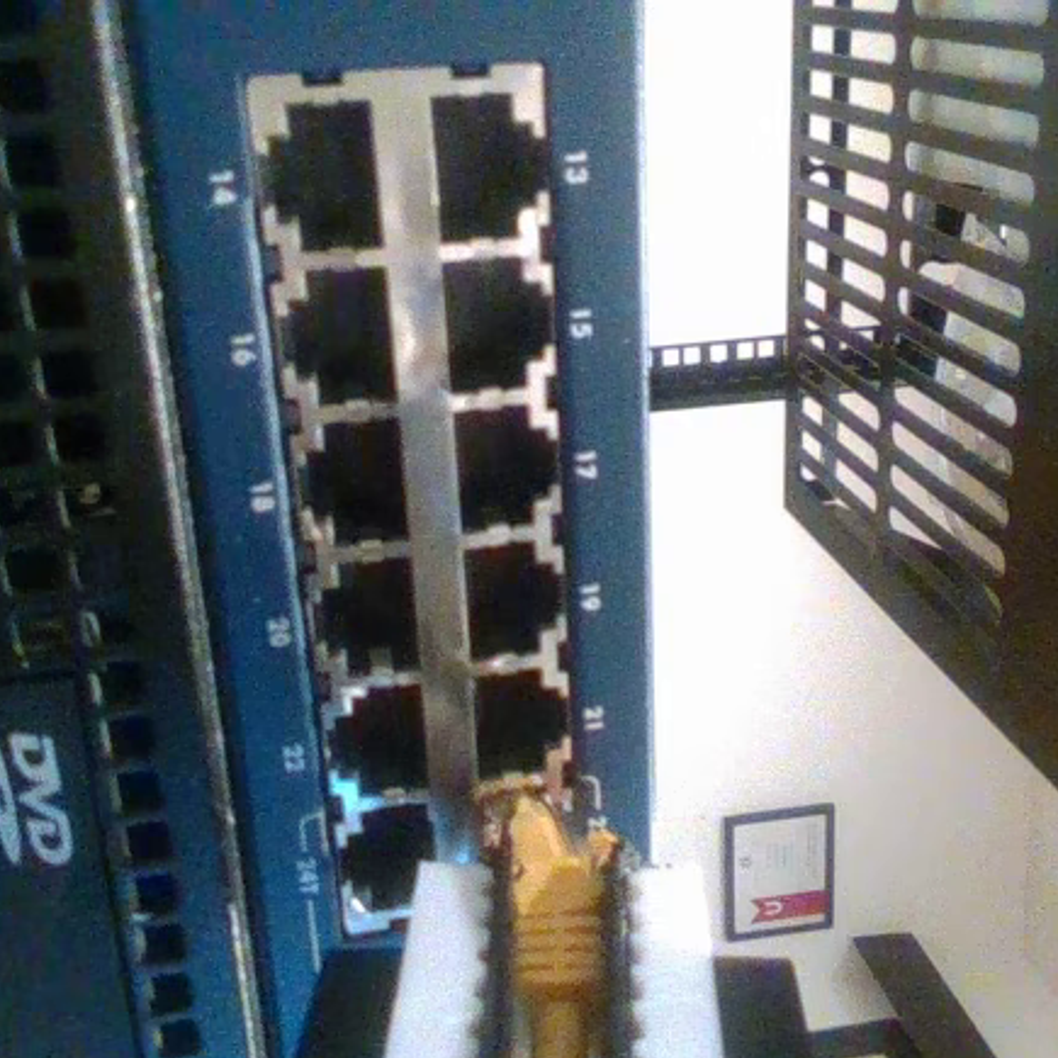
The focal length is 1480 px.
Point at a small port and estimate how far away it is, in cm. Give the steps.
Position in the image: (499, 314)
Endpoints: (495, 261), (503, 388)
Size in pixels = sqrt((503 - 495)^2 + (388 - 261)^2) = 127 px
Actual size ≈ 1.2 cm
Depth = focal length * actual size / size in pixels = 1480 * 1.2 / 127 = 14.0 cm
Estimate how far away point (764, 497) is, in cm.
291.2
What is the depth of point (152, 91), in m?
0.124
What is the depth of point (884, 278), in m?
0.478
